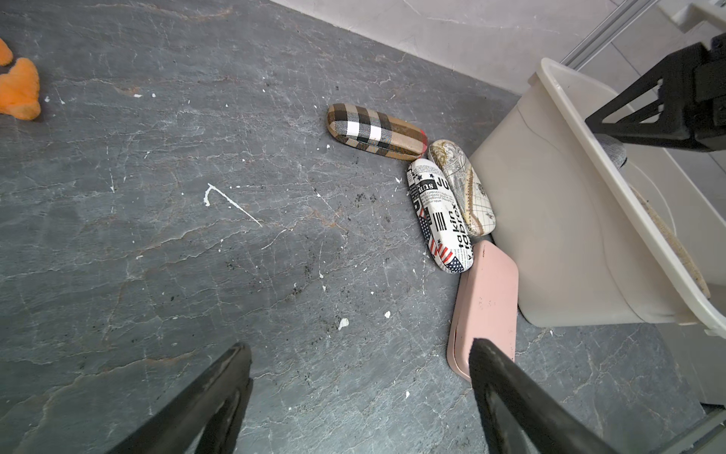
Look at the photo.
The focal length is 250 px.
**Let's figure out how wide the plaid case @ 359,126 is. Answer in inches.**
2.3

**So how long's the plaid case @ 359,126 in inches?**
6.0

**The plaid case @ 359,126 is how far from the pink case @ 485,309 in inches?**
10.4

